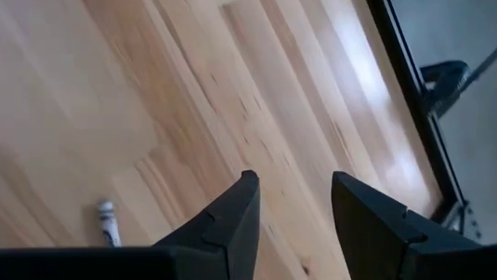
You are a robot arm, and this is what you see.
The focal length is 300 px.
By how much should the gripper move forward to bring its tips level with the crayon at x=108, y=221 in m? No need to be exact. Answer: ~0.06 metres.
Give me the side offset to the crayon at x=108, y=221, measured from the fingertips. [m] No need to be exact. Answer: 0.12 metres left.
